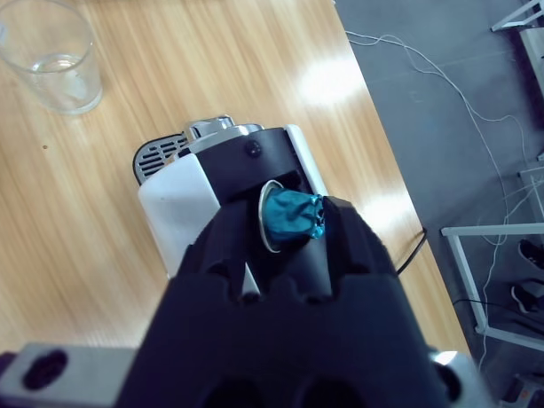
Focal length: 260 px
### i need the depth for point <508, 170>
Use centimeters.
Approx. 211.0 centimeters

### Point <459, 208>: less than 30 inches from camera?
No

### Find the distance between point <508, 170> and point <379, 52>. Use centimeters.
Approx. 151.1 centimeters

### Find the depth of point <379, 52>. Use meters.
Approx. 1.693 meters

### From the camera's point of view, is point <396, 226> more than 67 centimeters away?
No

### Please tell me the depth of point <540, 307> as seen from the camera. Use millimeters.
Approx. 1665 millimeters

